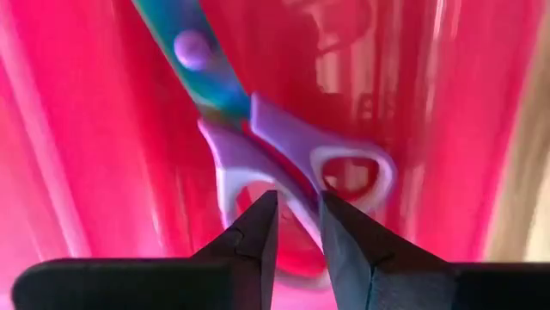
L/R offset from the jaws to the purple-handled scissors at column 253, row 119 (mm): left by 20
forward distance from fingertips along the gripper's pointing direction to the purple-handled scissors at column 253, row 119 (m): 0.014
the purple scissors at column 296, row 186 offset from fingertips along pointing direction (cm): 1.2
